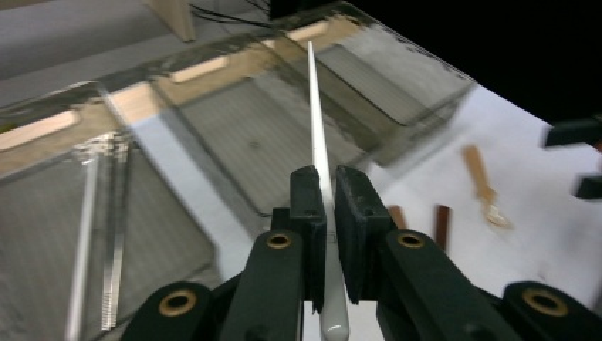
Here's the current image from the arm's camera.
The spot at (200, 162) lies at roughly 346mm from the camera.
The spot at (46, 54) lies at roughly 1499mm from the camera.
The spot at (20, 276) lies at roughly 280mm from the camera.
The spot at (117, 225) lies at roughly 317mm from the camera.
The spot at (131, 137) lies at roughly 384mm from the camera.
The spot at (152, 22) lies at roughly 1706mm from the camera.
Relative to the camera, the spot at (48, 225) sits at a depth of 312mm.
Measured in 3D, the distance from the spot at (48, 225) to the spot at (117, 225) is 67mm.
